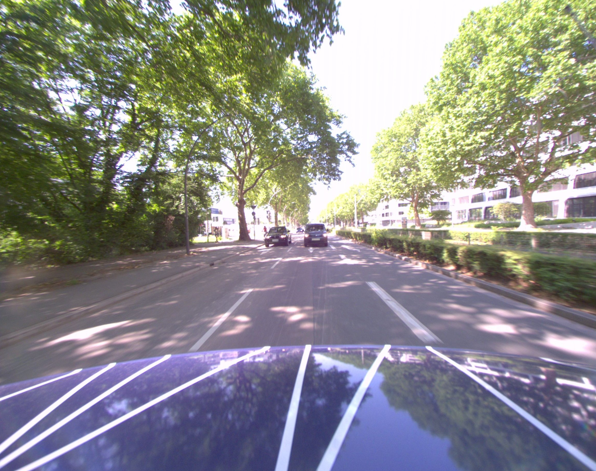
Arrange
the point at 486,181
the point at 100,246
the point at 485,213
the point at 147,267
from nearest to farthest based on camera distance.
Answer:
the point at 147,267 → the point at 100,246 → the point at 486,181 → the point at 485,213

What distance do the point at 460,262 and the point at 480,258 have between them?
2.94 ft

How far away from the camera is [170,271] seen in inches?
378

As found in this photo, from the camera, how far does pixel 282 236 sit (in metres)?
19.4

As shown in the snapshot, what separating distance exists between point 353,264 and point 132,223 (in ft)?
43.0

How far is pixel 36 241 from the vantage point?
9.62 metres

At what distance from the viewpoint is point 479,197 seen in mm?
54736

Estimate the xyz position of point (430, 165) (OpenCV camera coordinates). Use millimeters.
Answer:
(16564, -8664, 28038)

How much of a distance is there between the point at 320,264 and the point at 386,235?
6.34 metres

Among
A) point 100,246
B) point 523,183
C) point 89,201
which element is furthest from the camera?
point 523,183

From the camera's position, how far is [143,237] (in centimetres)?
1595

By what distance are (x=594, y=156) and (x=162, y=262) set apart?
105 feet

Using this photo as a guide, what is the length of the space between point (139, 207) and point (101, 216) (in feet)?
8.93

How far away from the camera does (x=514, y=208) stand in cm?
3692

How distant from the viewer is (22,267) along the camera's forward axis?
927 centimetres

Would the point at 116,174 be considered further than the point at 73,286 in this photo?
Yes

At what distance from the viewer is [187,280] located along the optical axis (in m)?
8.47

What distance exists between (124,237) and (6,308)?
404 inches

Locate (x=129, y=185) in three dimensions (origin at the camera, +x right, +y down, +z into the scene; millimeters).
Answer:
(-9104, -2761, 13186)

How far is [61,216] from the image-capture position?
12.3 meters

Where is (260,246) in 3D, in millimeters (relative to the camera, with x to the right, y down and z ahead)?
(-3259, 917, 20978)

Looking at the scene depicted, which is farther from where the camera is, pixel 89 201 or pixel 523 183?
pixel 523 183
